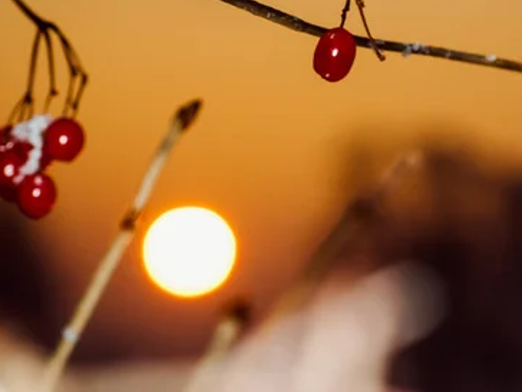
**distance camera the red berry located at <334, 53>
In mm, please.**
215 mm

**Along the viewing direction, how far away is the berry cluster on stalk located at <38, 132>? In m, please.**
0.247 m

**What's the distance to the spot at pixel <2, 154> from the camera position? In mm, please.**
247 mm

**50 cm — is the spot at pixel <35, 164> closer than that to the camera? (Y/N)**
Y

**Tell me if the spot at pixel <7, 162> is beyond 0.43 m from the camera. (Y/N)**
N

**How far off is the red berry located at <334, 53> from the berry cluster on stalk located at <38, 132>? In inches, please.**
2.6 in

